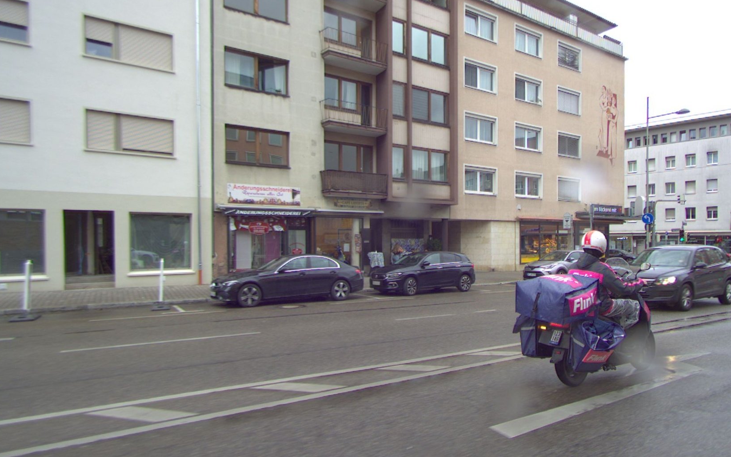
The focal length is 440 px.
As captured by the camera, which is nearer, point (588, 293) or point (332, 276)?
point (588, 293)

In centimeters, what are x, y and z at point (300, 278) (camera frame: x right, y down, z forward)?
(-193, 143, 1307)

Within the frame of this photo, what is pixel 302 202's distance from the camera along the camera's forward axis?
1904 centimetres

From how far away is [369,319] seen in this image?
8.98 m

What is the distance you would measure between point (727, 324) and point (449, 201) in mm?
15530

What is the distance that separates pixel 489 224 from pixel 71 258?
2013 centimetres

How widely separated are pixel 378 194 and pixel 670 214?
151 feet

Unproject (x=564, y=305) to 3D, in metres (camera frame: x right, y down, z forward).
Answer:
(2.07, 0.77, 4.44)

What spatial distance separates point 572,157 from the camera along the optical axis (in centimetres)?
2872

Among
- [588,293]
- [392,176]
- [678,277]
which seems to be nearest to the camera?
[588,293]

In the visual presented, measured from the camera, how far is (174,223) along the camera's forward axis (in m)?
16.7

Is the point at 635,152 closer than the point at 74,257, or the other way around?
the point at 74,257

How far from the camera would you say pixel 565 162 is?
2843 centimetres

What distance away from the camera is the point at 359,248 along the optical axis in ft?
67.3

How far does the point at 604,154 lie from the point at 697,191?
26.8m

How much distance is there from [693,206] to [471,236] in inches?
1532

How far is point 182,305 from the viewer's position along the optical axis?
475 inches

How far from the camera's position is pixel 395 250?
22156 millimetres

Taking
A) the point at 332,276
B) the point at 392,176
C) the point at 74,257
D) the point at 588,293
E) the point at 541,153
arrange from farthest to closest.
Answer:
the point at 541,153
the point at 392,176
the point at 74,257
the point at 332,276
the point at 588,293

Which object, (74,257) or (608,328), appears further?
(74,257)

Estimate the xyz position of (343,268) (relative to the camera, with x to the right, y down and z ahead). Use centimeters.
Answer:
(-70, 125, 1412)

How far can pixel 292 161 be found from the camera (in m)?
18.8

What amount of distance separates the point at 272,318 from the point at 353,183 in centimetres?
1094
